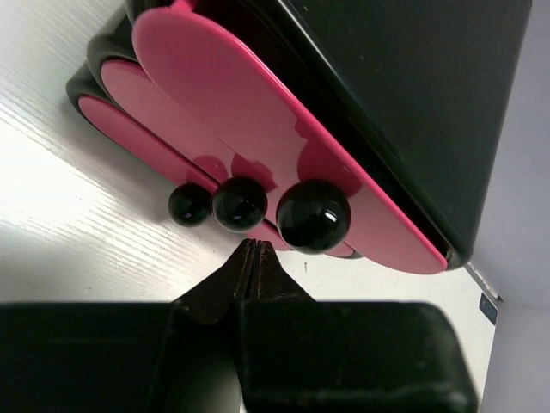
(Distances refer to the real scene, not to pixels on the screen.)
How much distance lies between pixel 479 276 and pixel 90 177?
27.94 inches

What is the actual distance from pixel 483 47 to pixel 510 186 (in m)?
0.306

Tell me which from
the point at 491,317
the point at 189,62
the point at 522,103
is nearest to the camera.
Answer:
the point at 189,62

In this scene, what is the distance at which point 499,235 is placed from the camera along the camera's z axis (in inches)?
20.25

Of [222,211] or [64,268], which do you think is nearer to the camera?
[222,211]

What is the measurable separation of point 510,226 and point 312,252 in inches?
18.75

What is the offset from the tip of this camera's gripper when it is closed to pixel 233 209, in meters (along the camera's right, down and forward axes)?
(-0.013, -0.017, 0.026)

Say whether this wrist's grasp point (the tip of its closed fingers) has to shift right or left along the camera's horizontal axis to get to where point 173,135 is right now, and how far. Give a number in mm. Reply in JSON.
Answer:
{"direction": "left", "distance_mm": 43}

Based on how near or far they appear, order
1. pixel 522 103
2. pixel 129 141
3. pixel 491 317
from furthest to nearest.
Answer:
1. pixel 491 317
2. pixel 522 103
3. pixel 129 141

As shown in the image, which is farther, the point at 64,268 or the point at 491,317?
the point at 491,317

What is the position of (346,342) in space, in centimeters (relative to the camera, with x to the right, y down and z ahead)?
(0.7, 1.2, 3.1)

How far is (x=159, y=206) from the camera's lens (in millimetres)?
254

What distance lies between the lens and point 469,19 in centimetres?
15.9

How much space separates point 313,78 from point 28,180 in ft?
0.626

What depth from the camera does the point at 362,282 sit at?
0.412 metres

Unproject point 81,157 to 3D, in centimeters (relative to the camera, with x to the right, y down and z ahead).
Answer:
(-12.3, -3.5, 22.0)

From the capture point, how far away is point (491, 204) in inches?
17.93

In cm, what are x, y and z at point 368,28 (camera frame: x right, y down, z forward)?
(3.3, -6.0, 11.1)

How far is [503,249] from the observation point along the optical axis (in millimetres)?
548

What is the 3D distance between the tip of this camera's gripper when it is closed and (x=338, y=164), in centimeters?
5.4

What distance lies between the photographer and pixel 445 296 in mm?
558

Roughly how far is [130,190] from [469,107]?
0.214 metres

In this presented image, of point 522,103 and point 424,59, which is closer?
point 424,59

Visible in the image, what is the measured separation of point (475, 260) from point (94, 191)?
65.4cm

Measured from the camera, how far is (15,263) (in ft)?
0.652

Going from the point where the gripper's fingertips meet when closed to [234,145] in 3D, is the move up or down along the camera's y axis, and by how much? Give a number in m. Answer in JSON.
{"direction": "up", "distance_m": 0.043}

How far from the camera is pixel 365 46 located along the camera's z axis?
11.0 centimetres
